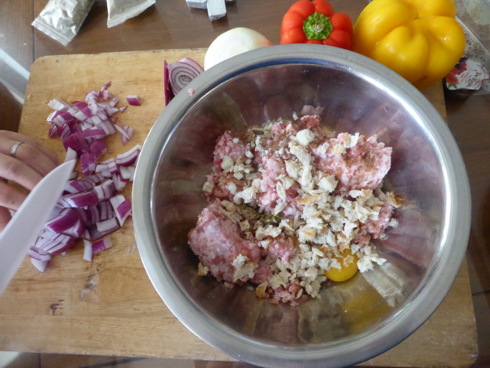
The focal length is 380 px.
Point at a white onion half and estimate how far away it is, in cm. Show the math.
Position in the image: (233, 45)
Endpoints: (204, 56), (261, 34)
Size in pixels = √((261 − 204)² + (56 − 34)²) = 61 px
True size ≈ 5.6 cm
Depth = focal length × true size ÷ size in pixels = 380 × 5.6 ÷ 61 = 34.9 cm
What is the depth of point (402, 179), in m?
0.310
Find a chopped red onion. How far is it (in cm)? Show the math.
Position in the image: (91, 187)
Endpoints: (42, 271), (104, 84)
Size in pixels = √((104 − 42)² + (271 − 84)²) = 197 px
True size ≈ 18.5 cm
Depth = focal length × true size ÷ size in pixels = 380 × 18.5 ÷ 197 = 35.7 cm
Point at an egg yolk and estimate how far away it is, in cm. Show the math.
Position in the image: (344, 268)
Endpoints: (331, 280), (355, 254)
Size in pixels = √((355 − 331)² + (280 − 254)²) = 35 px
True size ≈ 2.8 cm
Depth = focal length × true size ÷ size in pixels = 380 × 2.8 ÷ 35 = 30.4 cm
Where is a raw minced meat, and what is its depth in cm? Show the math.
Position in the image: (291, 207)
Endpoints: (194, 253), (390, 160)
Size in pixels = √((390 − 194)² + (253 − 160)²) = 217 px
True size ≈ 17.3 cm
Depth = focal length × true size ÷ size in pixels = 380 × 17.3 ÷ 217 = 30.3 cm
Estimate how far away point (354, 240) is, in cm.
30.7
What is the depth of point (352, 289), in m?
0.306
